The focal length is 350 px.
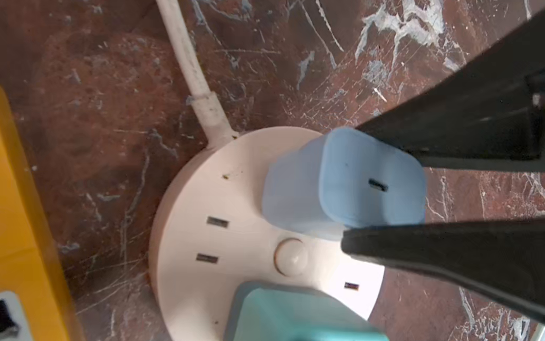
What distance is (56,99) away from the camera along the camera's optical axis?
0.142 m

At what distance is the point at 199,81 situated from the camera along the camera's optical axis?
142 millimetres

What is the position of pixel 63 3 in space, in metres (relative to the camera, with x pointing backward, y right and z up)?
(-0.144, -0.075, 0.057)

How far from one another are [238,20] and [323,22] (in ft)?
0.156

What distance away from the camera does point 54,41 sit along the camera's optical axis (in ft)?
0.466

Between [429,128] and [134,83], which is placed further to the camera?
[134,83]

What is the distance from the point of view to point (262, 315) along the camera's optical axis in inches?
4.28

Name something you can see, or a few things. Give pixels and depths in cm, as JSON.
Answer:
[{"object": "teal plug", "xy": [293, 336], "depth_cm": 9.5}, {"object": "pale blue plug", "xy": [342, 187], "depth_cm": 10.0}]

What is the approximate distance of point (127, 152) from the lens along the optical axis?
151 mm

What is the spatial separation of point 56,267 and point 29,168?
34 mm

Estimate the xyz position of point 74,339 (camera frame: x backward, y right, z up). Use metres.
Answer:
(-0.125, -0.062, -0.051)

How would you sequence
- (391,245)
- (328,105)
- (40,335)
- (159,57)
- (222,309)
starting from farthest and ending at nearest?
(328,105), (159,57), (222,309), (40,335), (391,245)

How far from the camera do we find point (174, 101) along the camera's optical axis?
0.158 meters

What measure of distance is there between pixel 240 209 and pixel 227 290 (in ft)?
0.093

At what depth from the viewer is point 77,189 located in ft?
0.472

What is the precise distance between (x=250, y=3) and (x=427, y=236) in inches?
5.32

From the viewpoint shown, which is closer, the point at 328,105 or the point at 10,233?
the point at 10,233

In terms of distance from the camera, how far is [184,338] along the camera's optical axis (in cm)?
12.9
